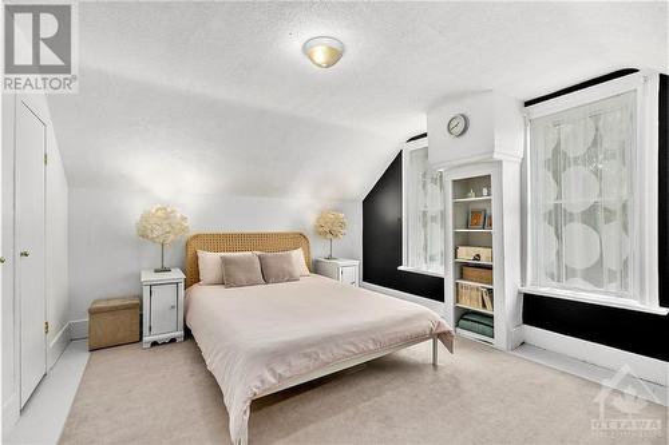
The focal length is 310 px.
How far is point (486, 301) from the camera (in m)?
3.377
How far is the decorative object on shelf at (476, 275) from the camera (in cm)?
349.0
